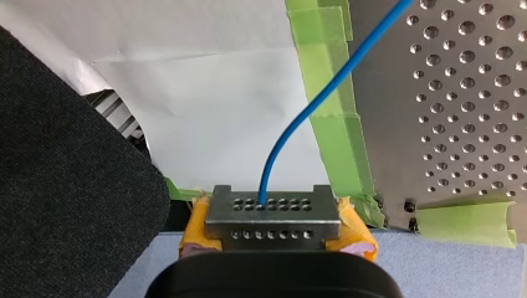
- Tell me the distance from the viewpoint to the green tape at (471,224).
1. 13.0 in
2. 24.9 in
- 1. 13.0 in
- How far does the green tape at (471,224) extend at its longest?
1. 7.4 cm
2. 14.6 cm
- 1. 7.4 cm
